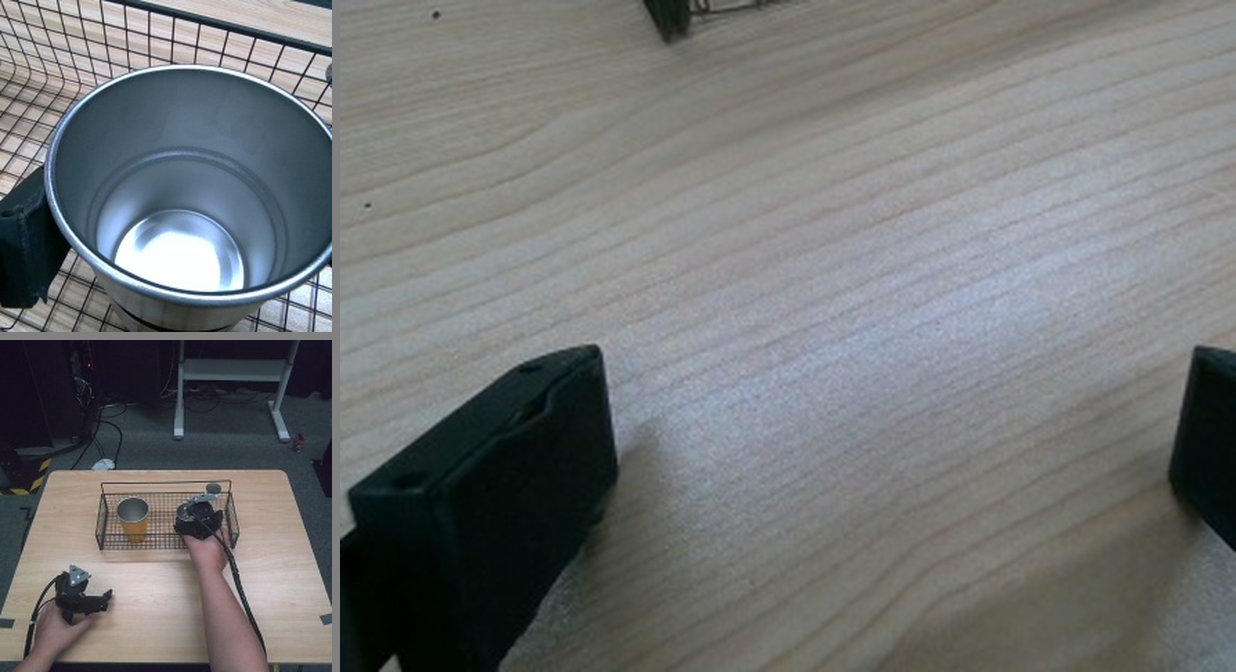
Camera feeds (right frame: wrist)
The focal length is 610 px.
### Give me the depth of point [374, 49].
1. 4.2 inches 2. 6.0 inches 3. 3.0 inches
2.

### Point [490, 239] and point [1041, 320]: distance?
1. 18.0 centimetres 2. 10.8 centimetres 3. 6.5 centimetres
2.

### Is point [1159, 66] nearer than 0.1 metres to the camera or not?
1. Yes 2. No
2.

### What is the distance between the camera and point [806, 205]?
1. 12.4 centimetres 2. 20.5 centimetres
1.

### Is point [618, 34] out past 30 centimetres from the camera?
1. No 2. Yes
1.

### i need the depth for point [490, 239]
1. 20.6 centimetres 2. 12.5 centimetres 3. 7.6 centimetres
2.

